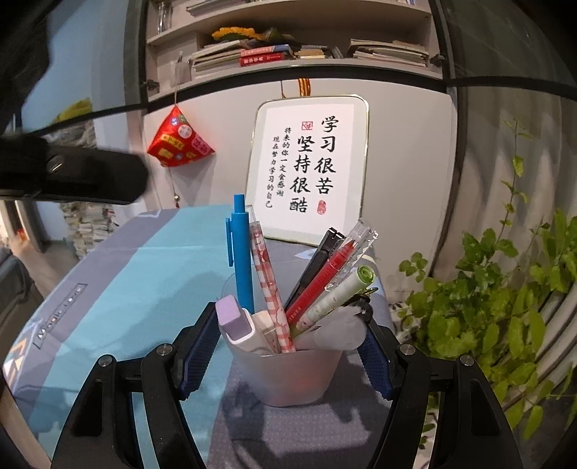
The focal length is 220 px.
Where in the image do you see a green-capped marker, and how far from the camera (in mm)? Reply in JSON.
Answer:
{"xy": [343, 296], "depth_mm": 89}

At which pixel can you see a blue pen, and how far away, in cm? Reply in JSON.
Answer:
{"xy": [242, 253], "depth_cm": 12.6}

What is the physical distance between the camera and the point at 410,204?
63.6 cm

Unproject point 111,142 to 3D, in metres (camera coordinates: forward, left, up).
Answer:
(0.579, 0.669, 0.398)

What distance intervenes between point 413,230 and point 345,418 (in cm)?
70.7

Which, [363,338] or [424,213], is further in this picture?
[424,213]

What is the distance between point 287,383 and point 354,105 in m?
0.350

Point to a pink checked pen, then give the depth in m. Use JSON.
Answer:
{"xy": [269, 285], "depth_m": 0.117}

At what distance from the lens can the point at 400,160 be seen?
56.7cm

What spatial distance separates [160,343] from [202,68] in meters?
0.803

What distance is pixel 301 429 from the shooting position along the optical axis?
4.86 inches

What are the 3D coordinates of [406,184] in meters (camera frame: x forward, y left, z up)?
(0.603, -0.372, 0.194)

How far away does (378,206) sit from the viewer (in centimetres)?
66.0

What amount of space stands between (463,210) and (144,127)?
118.4cm

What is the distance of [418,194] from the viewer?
61.2cm

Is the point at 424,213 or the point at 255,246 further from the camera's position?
the point at 424,213

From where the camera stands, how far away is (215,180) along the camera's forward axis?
2.267ft

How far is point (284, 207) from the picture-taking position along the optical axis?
0.341 metres

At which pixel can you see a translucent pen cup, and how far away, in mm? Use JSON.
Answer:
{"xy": [289, 375], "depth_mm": 105}

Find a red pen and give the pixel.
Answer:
[325, 278]

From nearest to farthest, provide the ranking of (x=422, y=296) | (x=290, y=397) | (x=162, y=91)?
(x=290, y=397), (x=422, y=296), (x=162, y=91)

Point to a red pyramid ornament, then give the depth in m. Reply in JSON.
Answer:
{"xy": [180, 141], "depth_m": 0.532}

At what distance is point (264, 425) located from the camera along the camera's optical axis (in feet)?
0.416
